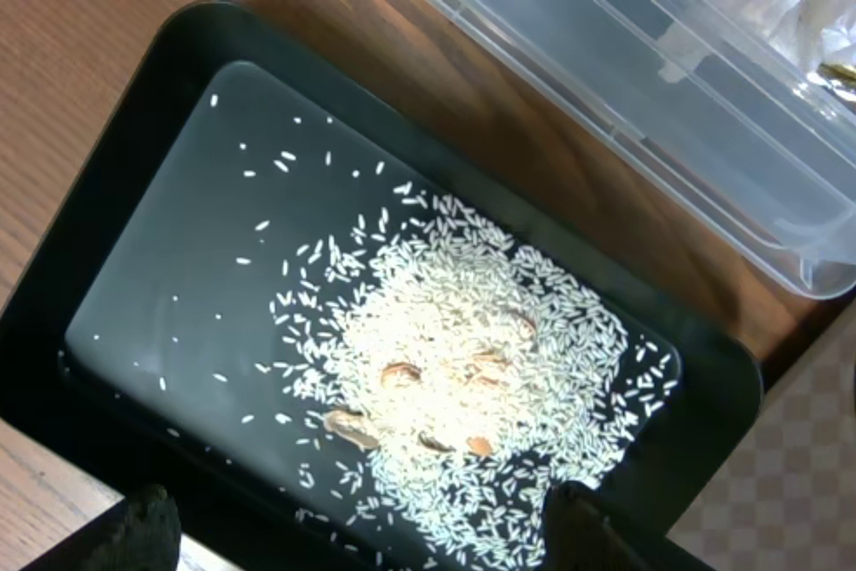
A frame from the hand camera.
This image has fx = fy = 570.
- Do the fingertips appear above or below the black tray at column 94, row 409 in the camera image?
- Below
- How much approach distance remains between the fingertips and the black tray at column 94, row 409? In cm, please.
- ~14.5 centimeters
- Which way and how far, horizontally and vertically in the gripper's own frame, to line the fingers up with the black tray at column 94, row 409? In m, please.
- Left 0.121 meters, then down 0.083 meters
